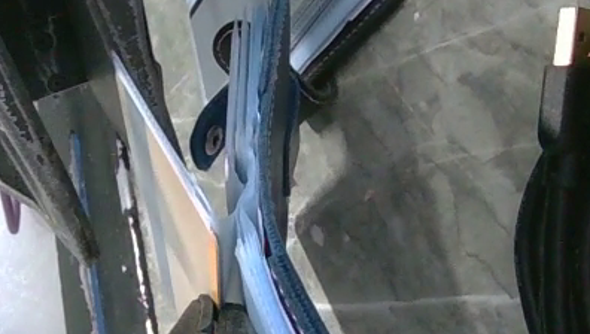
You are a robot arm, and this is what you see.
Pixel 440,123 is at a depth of 20.0 centimetres.
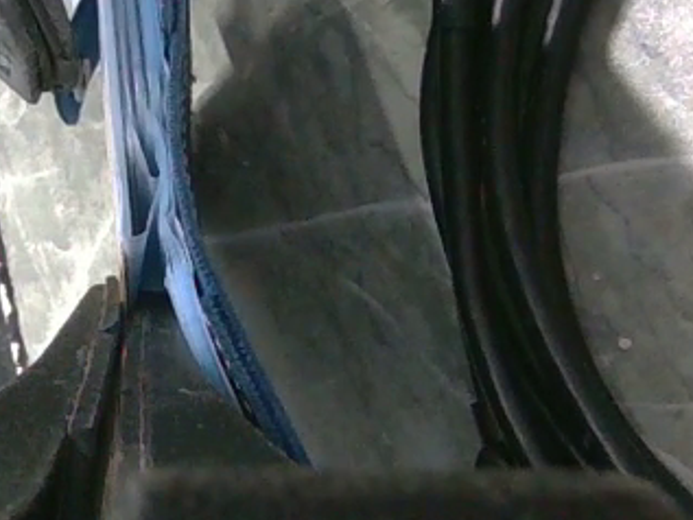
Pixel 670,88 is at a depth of 14.1 centimetres.
